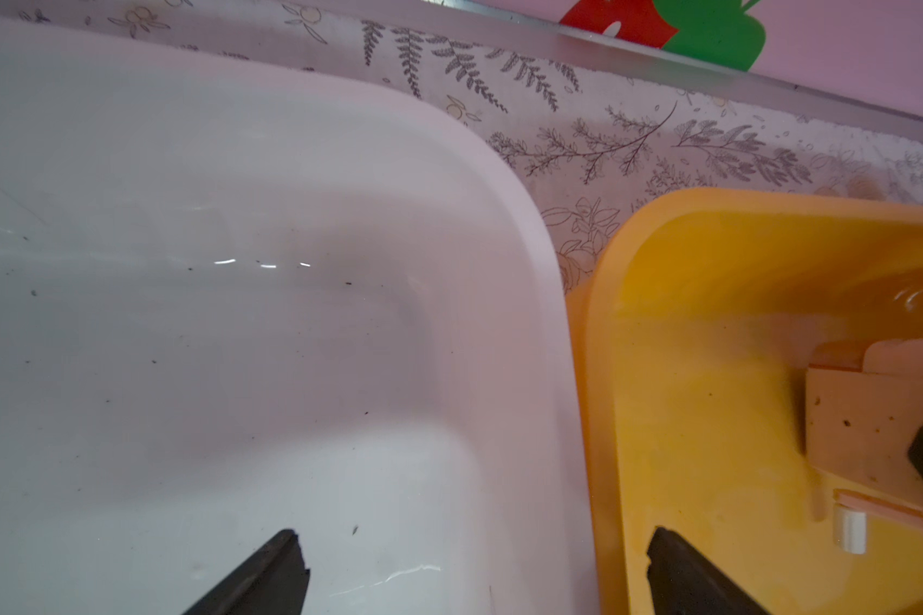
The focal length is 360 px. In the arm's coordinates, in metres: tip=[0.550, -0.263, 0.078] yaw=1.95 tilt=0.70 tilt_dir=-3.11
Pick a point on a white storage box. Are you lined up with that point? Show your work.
White storage box: at (200, 338)
Where the gripper would land if lowered vertically: (445, 492)
Gap right in the image: about -0.091 m
Gap up in the image: about 0.055 m
Image right, in the arm's axes = (cos(yaw), sin(yaw)) = (cos(1.95), sin(1.95)) = (-0.370, 0.929)
Image up, in the arm's axes = (-sin(yaw), cos(yaw)) = (-0.929, -0.370)
Move = gap right * image right + gap up * image up = -0.091 * (-0.370, 0.929) + 0.055 * (-0.929, -0.370) = (-0.017, -0.105) m
Target = tip + move = (0.550, -0.263) + (-0.017, -0.105) = (0.533, -0.368) m
Length of the move = sqrt((-0.017)^2 + (-0.105)^2) = 0.106 m
Lined up (within 0.02 m)? 0.106 >= 0.02, so no
